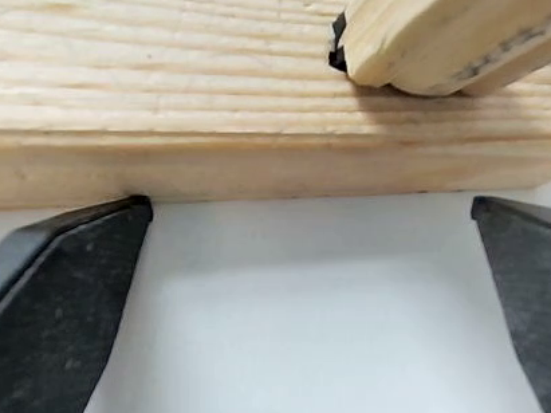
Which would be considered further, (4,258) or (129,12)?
(129,12)

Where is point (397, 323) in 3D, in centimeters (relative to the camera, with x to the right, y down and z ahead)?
(3.0, 2.9, 10.0)

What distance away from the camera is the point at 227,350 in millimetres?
95

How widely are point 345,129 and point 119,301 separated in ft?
0.194

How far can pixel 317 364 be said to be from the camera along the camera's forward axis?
0.095 meters

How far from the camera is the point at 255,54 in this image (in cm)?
9.2

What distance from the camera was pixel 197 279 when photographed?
0.327 feet

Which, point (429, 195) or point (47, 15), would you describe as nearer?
point (47, 15)

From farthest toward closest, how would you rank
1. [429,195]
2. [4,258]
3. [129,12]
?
[429,195] → [129,12] → [4,258]

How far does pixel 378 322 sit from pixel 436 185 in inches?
1.68

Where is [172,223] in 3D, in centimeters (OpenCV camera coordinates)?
(-2.5, 0.4, 10.4)

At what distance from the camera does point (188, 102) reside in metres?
0.085

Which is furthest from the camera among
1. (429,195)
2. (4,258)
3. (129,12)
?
(429,195)

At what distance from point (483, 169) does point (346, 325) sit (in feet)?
0.187

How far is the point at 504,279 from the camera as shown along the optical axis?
7.9 centimetres

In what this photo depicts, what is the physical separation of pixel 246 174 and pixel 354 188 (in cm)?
3.1

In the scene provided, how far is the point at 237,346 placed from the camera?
3.75 inches

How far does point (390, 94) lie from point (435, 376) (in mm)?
68

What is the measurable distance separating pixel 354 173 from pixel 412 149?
16 mm

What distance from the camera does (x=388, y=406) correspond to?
9.1 cm

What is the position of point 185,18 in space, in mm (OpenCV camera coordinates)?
(-20, -42, 92)

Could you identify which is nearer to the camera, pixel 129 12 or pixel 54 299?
pixel 54 299

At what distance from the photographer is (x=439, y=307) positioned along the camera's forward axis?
0.103 metres
